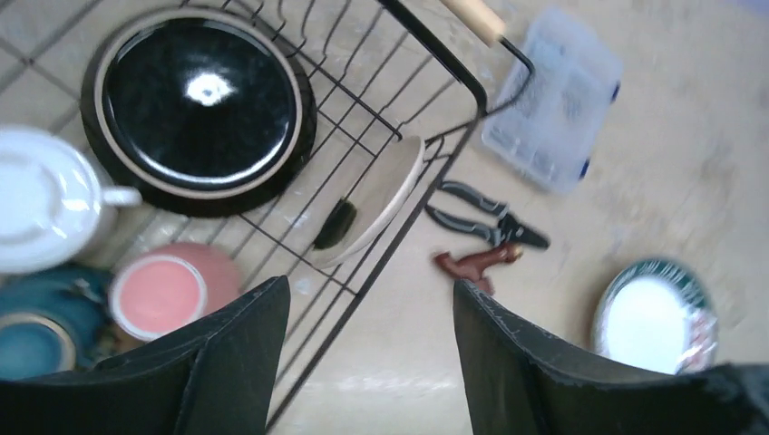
What's the remaining forward stroke to the white cup? I need it in centimetres.
=> 12.5 cm
Quick one: lateral offset from the jaws to the white cup? I need it in centimetres.
=> Left 23.9 cm
you're the gripper. is the dark plate located at (199,109) less than 42 cm from your fingertips?
=> Yes
